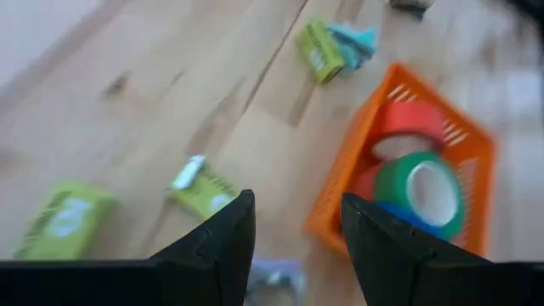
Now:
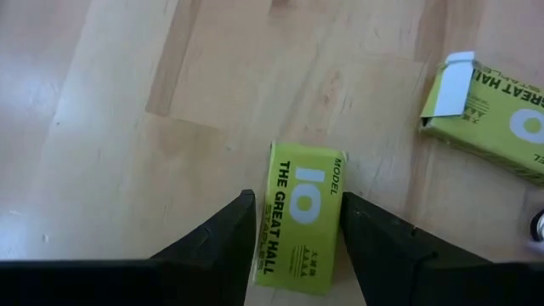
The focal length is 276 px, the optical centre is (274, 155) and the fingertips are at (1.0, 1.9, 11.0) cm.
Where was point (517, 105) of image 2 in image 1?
[217, 193]
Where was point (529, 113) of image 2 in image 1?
[222, 198]
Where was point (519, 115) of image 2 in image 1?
[217, 198]
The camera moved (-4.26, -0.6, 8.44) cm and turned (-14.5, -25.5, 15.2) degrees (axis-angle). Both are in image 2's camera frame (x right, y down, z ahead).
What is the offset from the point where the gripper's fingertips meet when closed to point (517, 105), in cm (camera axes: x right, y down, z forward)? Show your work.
Same point in image 1: (217, 193)
Lens distortion: small
Corrected for the turn = (217, 193) rotated by (14.5, 25.5, -15.2) degrees = (344, 119)
Shift in x = 344 - 517 = -173 px
Pixels from centre = 344 - 274 = 70 px
Depth = (focal length * move right - pixels from centre * move ahead) / shift = (276 * (-4.26) - 70 * 8.44) / (-173) = (-1175.76 - 590.8) / (-173) = -1766.56 / (-173) = 10.2 cm
Right of the camera = (x - centre x) * depth / focal length = (517 - 274) * 10.2 / 276 = 9.0 cm
Down from the camera = (y - centre y) * depth / focal length = (105 - 155) * 10.2 / 276 = -1.8 cm
Offset = (right, down, depth) - fingertips = (9.0, -1.8, 10.2) - (1.0, 1.9, 11.0) = (8.0, -3.7, -0.8) cm
Between the fingers? no
